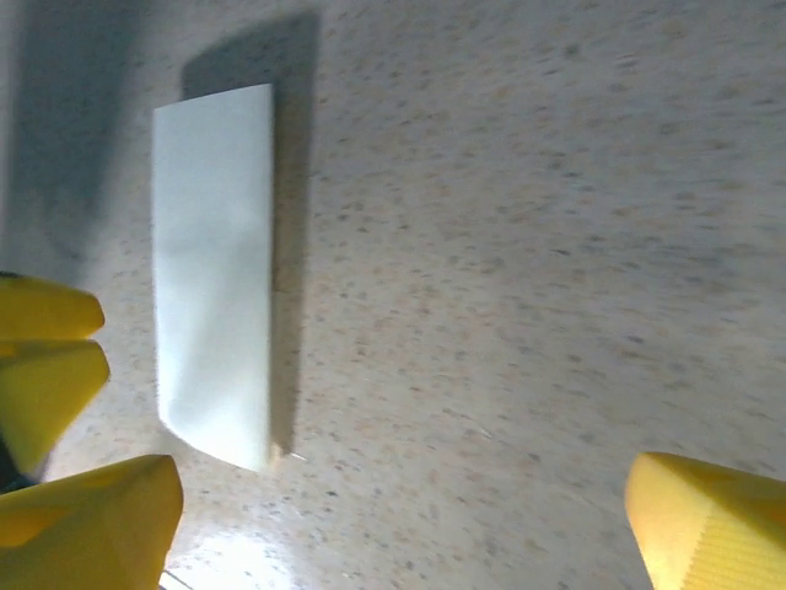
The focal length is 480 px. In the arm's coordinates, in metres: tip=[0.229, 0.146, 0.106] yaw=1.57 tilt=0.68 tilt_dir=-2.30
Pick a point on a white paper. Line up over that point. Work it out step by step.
White paper: pixel (211, 140)
Where the gripper would land: (538, 386)
Error right in the image ≈ -0.173 m
Error up in the image ≈ 0.119 m
Image right, in the arm's axes = (cos(yaw), sin(yaw)) = (cos(1.57), sin(1.57)) = (0.001, 1.000)
Image up, in the arm's axes = (-sin(yaw), cos(yaw)) = (-1.000, 0.001)
Move = error right × image right + error up × image up = -0.173 × (0.001, 1.000) + 0.119 × (-1.000, 0.001) = (-0.119, -0.173) m
Target = tip + move = (0.229, 0.146) + (-0.119, -0.173) = (0.110, -0.027) m
Length of the move = √((-0.119)² + (-0.173)²) = 0.210 m
Lined up already (within 0.02 m)? 0.210 ≥ 0.02, so no
